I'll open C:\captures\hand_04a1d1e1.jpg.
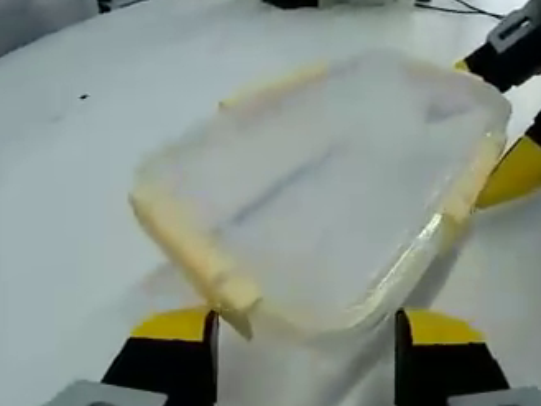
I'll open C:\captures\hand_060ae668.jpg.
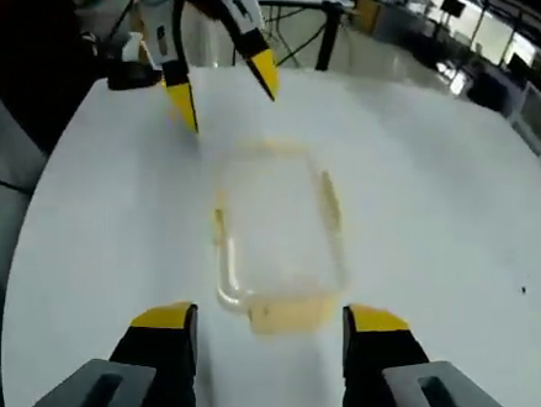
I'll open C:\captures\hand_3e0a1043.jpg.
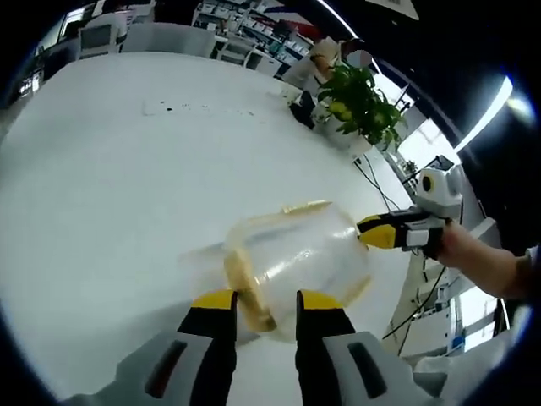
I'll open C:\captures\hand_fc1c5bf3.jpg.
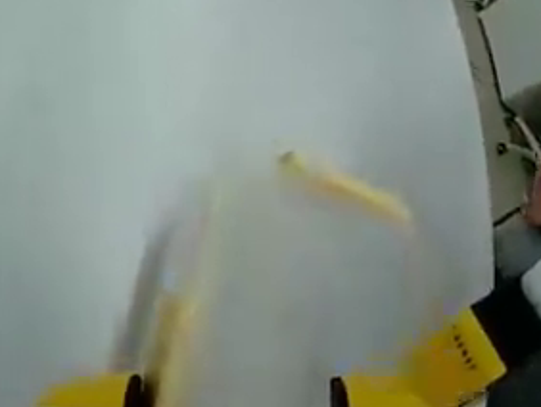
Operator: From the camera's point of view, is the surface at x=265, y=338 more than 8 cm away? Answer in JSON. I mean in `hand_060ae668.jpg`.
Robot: {"result": true}
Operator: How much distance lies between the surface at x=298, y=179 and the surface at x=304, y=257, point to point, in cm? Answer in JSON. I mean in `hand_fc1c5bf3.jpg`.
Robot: {"result_cm": 4.7}
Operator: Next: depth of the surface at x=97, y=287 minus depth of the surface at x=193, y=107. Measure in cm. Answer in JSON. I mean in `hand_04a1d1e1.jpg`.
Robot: {"result_cm": -13.8}
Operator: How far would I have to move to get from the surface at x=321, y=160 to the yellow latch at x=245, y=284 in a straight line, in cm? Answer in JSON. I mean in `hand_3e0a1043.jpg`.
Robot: {"result_cm": 42.6}
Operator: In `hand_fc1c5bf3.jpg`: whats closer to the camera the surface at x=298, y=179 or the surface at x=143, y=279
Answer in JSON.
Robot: {"result": "surface at x=143, y=279"}
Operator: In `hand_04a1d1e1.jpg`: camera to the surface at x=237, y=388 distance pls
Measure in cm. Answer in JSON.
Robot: {"result_cm": 13.4}
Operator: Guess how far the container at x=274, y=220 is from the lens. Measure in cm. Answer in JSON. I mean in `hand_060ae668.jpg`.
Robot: {"result_cm": 23.7}
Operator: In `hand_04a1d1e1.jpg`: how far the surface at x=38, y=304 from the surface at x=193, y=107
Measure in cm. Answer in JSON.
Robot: {"result_cm": 22.1}
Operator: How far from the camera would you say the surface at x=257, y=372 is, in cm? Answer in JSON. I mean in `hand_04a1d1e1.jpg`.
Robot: {"result_cm": 13.9}
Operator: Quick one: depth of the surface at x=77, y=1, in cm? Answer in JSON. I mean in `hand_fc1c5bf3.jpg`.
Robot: {"result_cm": 19.4}
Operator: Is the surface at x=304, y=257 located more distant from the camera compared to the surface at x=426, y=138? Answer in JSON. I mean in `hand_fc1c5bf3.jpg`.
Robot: {"result": false}
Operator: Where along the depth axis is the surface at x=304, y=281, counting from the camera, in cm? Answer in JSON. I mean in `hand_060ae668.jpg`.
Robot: {"result_cm": 20.3}
